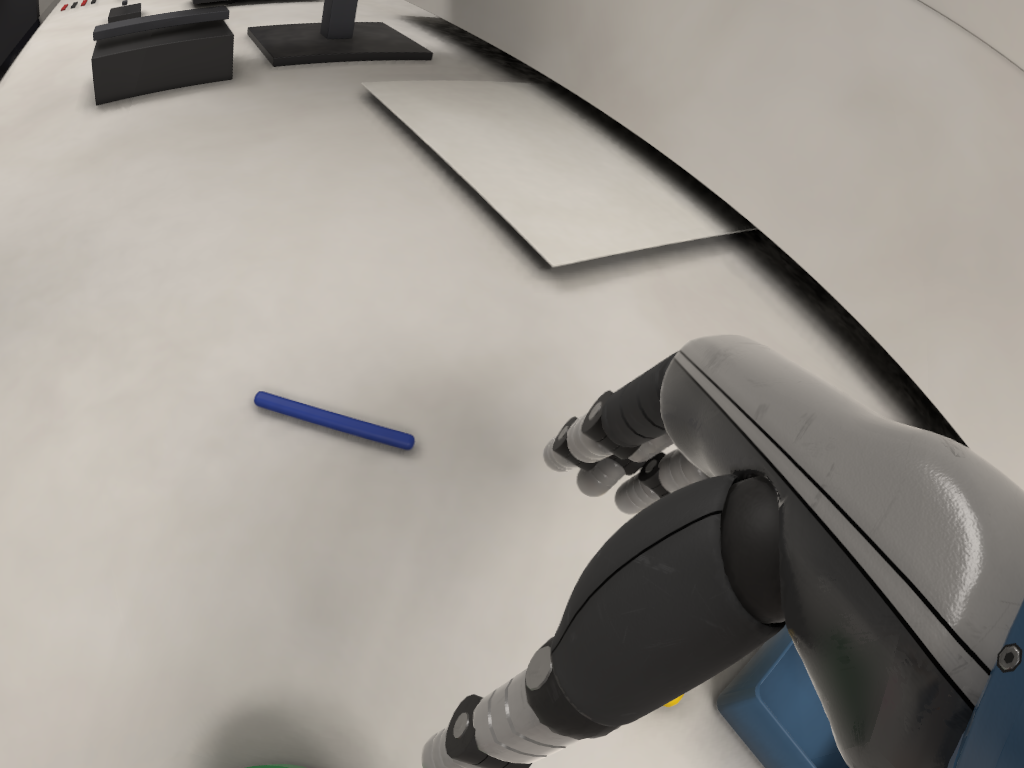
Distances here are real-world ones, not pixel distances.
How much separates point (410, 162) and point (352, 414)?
16.88 inches

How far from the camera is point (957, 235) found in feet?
1.473

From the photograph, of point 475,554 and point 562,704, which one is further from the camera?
point 475,554

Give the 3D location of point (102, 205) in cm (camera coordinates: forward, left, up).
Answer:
(47.1, 48.5, 21.2)

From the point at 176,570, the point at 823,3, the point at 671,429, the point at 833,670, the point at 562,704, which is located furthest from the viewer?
the point at 823,3

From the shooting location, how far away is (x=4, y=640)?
199 mm

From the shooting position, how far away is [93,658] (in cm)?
22.2

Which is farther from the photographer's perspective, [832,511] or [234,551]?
[234,551]

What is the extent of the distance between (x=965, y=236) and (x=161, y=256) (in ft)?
2.906

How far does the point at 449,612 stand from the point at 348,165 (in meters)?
0.563

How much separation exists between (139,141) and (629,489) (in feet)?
2.558

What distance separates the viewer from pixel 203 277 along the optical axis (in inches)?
17.43

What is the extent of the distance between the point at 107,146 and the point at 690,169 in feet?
2.866

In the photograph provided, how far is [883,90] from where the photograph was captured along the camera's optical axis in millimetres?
459

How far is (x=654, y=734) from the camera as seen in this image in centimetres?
29.0

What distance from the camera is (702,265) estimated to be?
27.42 inches

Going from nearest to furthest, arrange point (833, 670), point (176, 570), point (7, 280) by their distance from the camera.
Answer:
point (833, 670), point (176, 570), point (7, 280)

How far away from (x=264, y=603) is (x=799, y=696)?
1.299 ft

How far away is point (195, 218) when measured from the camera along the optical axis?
1.620 feet

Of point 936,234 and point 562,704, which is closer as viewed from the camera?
point 562,704

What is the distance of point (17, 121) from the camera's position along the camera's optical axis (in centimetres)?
55.2

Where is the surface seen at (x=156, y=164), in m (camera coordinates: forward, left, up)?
(0.544, 0.466, 0.288)

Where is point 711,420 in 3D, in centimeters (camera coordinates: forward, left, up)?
(12.4, -4.9, -0.9)
